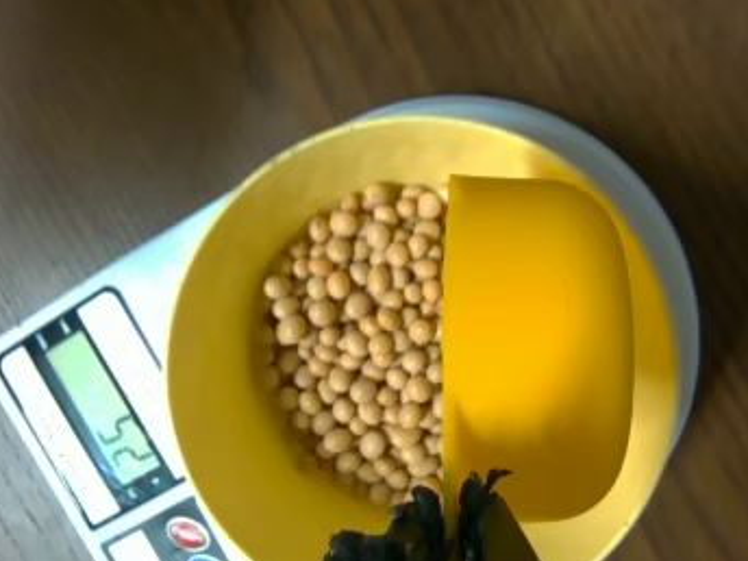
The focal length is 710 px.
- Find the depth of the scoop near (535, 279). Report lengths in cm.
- Maybe 12.0 cm.
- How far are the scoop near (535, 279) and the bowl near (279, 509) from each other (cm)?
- The distance is about 10.3 cm.
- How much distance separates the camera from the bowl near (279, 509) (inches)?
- Looks like 7.2 in.
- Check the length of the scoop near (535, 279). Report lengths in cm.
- Roughly 6.0 cm.
